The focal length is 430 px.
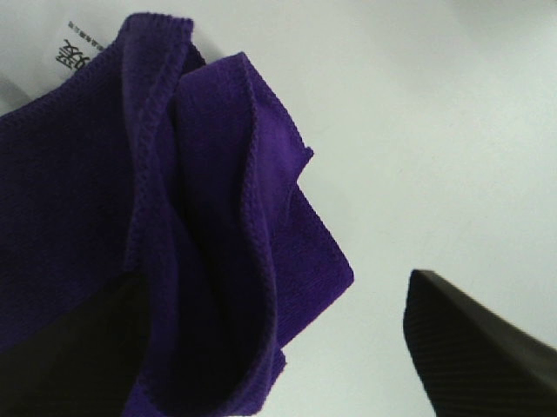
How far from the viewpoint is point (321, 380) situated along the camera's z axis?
0.219 metres

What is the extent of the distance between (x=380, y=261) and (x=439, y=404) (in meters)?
0.137

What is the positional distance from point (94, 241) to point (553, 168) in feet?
0.977

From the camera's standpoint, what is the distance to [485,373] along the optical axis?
8.1cm

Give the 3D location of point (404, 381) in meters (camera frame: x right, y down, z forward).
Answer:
(0.071, 0.107, 0.241)

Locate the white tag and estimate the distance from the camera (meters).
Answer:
(69, 55), 0.175 meters

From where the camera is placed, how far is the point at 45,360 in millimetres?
75

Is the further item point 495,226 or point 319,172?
point 495,226

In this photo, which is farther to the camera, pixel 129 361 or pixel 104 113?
pixel 104 113

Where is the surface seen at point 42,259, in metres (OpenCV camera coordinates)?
(-0.086, 0.026, 0.159)

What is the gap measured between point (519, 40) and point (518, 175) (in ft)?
0.298

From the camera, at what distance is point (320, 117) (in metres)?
0.224

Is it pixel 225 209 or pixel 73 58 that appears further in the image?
pixel 73 58

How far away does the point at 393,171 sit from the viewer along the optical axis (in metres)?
0.243

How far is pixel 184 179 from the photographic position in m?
0.160

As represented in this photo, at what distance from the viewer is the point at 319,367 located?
0.219m

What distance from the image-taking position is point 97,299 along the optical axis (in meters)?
0.099
